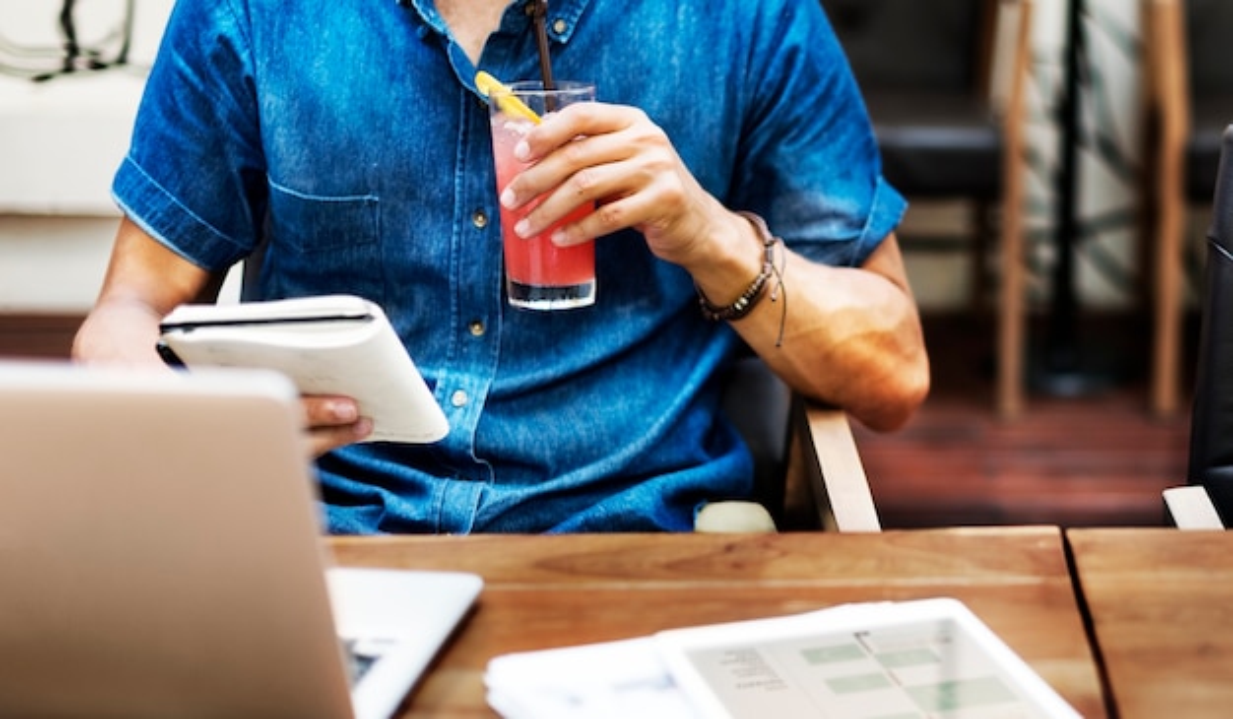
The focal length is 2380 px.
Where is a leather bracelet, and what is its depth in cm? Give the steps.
Pixel: (753, 286)
Opposite edges: (723, 320), (769, 229)
Size in the image = sqrt((769 - 723)^2 + (320 - 229)^2) = 102 px
Real size: about 6.5 cm
Depth = focal length * real size / size in the image = 2380 * 6.5 / 102 = 151.7 cm
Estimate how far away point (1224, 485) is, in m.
1.49
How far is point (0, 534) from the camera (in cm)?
107.3
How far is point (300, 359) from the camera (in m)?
1.25
